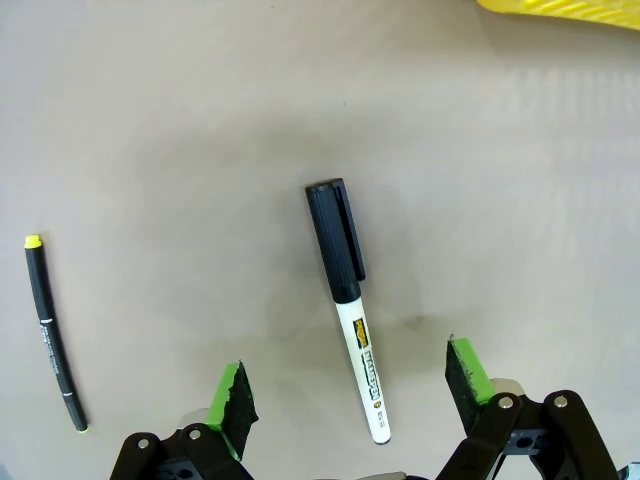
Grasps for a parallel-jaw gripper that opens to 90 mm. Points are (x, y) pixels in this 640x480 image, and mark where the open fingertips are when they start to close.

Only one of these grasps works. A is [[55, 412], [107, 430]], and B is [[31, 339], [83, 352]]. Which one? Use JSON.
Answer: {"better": "B", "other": "off_balance"}

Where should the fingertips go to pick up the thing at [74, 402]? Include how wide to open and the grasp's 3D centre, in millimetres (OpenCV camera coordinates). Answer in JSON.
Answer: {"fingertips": [[38, 339], [73, 346]], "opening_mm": 32, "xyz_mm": [-158, 59, 171]}

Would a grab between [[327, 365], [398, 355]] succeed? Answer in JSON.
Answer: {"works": true}

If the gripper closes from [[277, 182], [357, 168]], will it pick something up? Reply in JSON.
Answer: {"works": false, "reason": "off_balance"}

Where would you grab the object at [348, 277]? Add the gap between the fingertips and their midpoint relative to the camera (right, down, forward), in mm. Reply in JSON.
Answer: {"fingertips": [[322, 343], [392, 327]], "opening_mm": 33, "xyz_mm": [18, 42, 162]}

